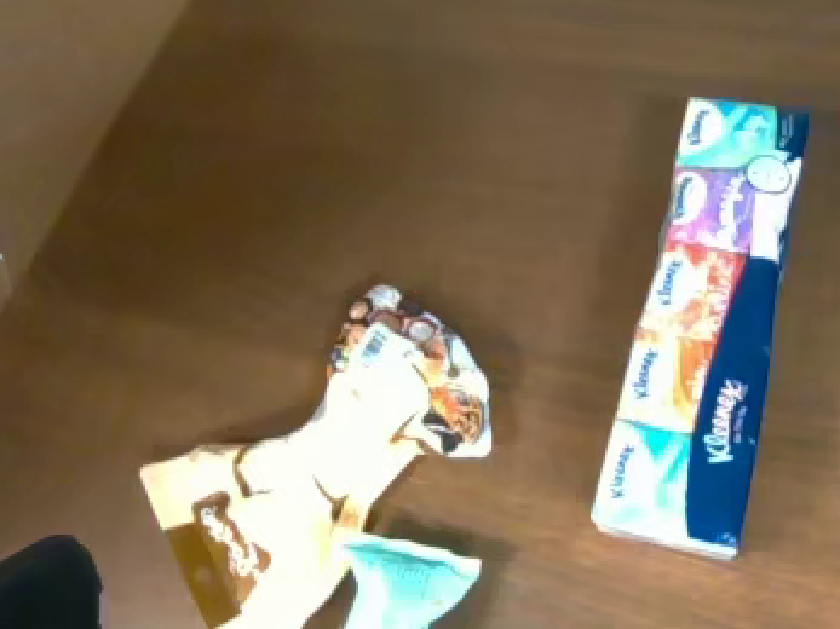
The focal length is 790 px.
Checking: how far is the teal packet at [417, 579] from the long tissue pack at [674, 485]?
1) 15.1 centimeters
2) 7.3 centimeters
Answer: 1) 15.1 centimeters
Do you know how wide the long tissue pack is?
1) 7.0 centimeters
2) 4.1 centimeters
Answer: 1) 7.0 centimeters
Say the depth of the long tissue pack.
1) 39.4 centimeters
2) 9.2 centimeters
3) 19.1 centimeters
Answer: 1) 39.4 centimeters
